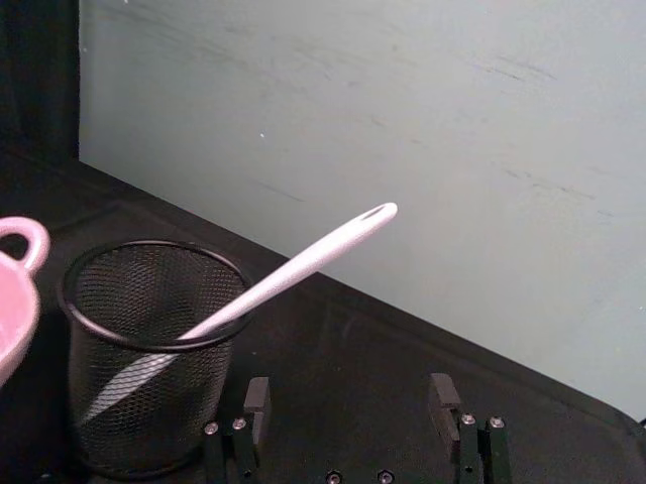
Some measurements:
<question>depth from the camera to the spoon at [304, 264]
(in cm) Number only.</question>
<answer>17.6</answer>
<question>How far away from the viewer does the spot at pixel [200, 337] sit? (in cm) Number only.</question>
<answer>17.8</answer>
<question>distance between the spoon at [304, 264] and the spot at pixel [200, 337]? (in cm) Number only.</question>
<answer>5.7</answer>
